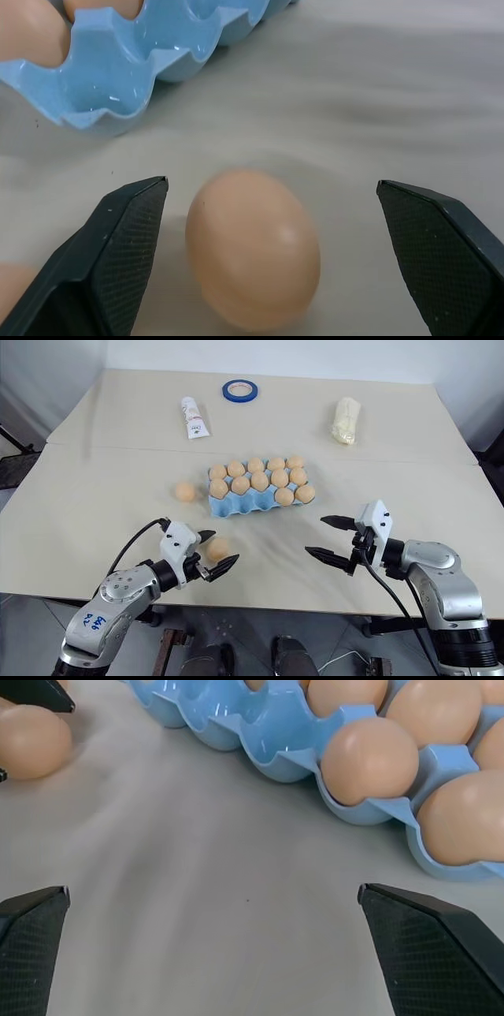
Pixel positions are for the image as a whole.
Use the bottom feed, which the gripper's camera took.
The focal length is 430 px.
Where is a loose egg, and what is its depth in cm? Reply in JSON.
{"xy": [24, 740], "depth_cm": 24.2}
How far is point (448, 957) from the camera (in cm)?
6.9
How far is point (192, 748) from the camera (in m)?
0.269
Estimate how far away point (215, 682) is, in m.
0.263
